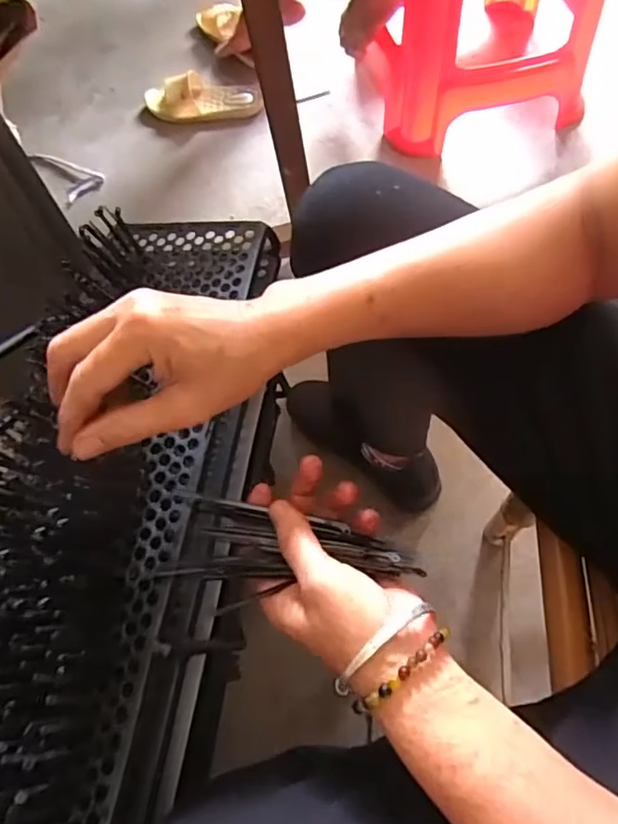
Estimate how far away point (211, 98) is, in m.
1.101
